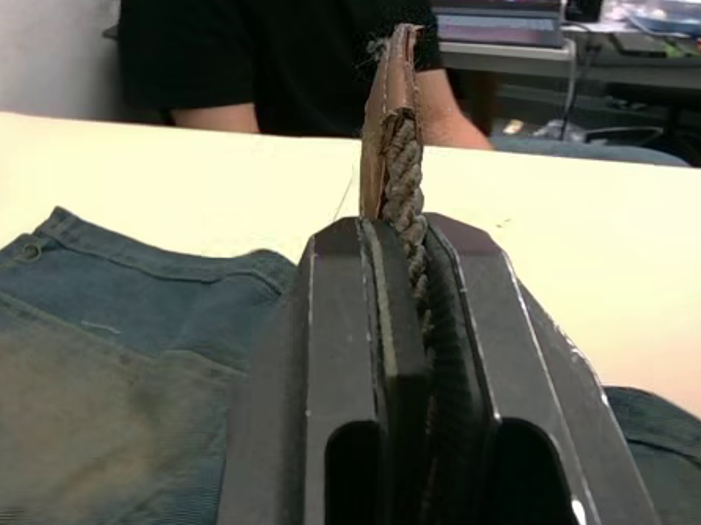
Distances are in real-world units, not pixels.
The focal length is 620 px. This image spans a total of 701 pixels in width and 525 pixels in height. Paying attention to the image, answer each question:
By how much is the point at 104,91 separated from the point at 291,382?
838 mm

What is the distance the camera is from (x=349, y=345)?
63mm

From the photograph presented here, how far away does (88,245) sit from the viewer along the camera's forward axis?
0.439 m

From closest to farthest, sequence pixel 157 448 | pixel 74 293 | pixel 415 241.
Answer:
pixel 415 241 < pixel 157 448 < pixel 74 293

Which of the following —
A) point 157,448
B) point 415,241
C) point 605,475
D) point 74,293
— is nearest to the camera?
point 605,475

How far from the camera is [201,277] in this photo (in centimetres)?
40.3

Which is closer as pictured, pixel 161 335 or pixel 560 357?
pixel 560 357

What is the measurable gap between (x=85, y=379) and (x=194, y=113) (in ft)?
1.721

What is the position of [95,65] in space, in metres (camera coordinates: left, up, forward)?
(0.328, 0.253, 0.782)

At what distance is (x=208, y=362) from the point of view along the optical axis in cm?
31.9

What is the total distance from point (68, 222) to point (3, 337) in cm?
12.8

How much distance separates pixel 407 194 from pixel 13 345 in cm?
33.9

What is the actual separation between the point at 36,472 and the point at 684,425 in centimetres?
29.4

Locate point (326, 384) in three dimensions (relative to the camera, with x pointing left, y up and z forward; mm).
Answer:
(2, -11, 60)

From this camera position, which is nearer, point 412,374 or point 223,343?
point 412,374

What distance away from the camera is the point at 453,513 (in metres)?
0.064

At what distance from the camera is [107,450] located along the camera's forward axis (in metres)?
0.278

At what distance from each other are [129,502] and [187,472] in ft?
0.081

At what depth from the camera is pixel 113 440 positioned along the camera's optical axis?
0.283m

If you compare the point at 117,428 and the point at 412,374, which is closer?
the point at 412,374

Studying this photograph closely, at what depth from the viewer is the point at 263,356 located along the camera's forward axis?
66 millimetres

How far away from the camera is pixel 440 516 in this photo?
0.066 metres

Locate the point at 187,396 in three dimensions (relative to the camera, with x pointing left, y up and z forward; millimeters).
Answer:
(78, -64, 299)
